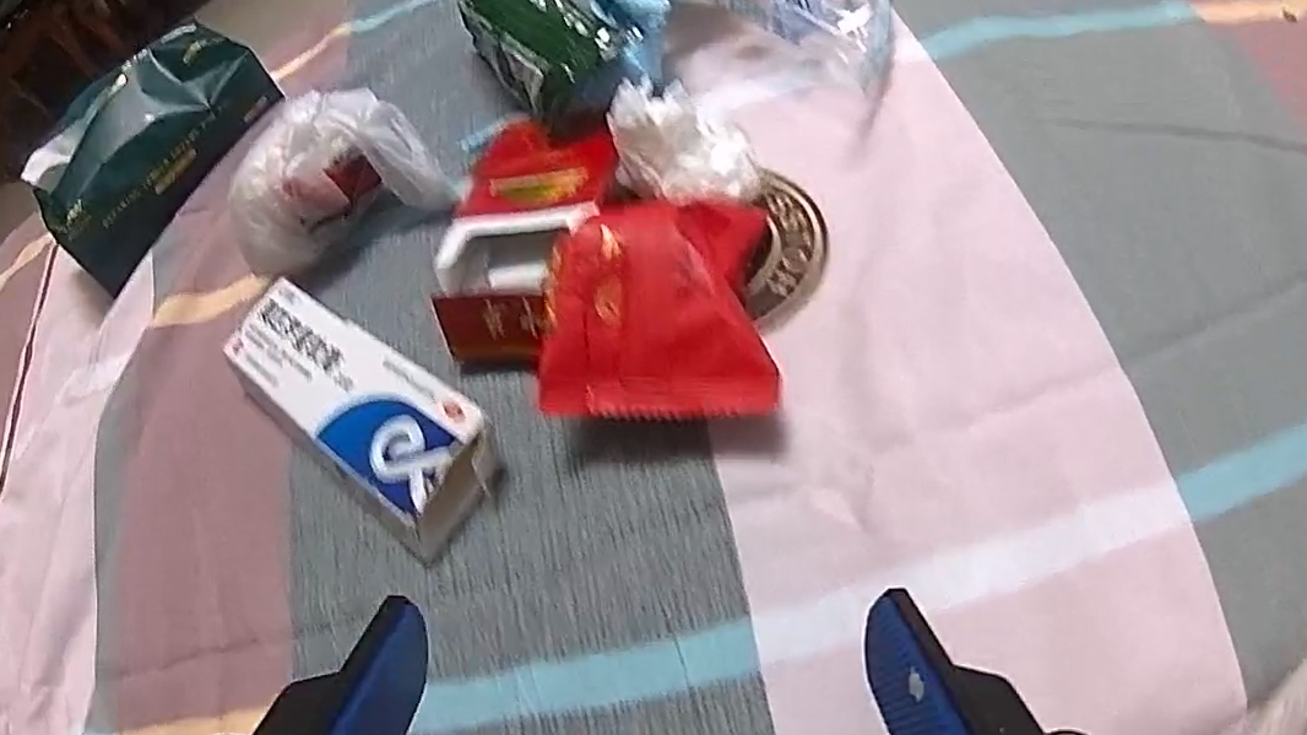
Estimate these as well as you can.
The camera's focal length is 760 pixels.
(1) Estimate the real-world distance between the red carton @ [504, 263] and the green packet @ [533, 37].
Solution: 95 mm
(2) Is the breadth of the red wrapper smaller than 36 mm?
Solution: No
(3) Roughly how far is the crumpled white bag @ [321, 179] from the red wrapper @ [650, 313] in the actual scene?
Solution: 163 mm
(4) Camera-wise, the green packet or the red wrapper, which is closer?
Solution: The red wrapper
